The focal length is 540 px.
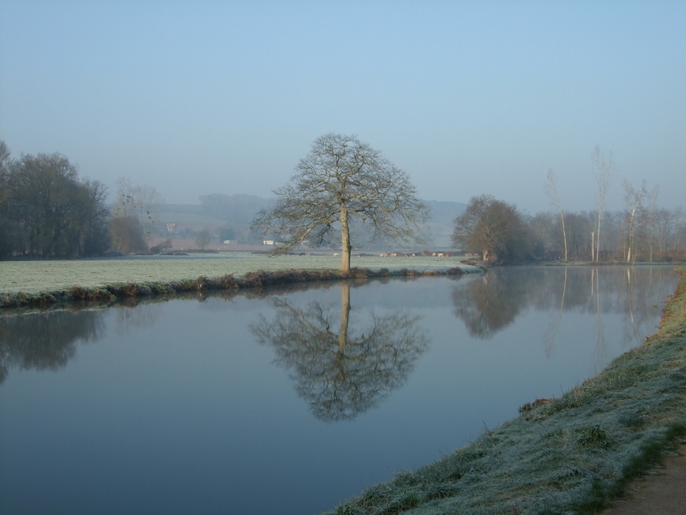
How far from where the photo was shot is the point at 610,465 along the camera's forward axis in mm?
4152

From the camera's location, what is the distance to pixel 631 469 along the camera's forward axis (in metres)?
3.99

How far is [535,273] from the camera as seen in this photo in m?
44.1

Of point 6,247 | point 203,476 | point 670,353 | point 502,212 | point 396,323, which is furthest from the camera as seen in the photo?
point 502,212

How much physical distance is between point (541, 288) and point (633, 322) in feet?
39.9

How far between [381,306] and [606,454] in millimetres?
15956

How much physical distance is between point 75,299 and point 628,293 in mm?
24627

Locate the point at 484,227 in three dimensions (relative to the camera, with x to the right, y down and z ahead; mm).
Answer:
(14450, -3030, 54906)

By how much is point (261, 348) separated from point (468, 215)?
4710 cm

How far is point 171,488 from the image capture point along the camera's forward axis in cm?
530

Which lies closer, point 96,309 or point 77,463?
point 77,463

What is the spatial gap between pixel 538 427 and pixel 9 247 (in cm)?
4766

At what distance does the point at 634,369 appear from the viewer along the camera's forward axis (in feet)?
26.8

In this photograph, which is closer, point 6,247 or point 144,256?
point 6,247

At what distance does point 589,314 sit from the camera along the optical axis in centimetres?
1880

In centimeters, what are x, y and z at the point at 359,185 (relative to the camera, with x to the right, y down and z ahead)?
(97, -415, 3108)

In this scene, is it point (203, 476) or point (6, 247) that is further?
point (6, 247)

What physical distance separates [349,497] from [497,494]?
1.61m

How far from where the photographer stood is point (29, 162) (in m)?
50.3

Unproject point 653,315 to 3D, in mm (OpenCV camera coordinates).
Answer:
(10321, 1922, 17797)

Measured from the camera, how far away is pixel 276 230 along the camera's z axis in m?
31.6

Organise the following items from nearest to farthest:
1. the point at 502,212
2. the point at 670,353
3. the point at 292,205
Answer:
the point at 670,353 < the point at 292,205 < the point at 502,212

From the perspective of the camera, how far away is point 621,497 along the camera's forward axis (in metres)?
3.63
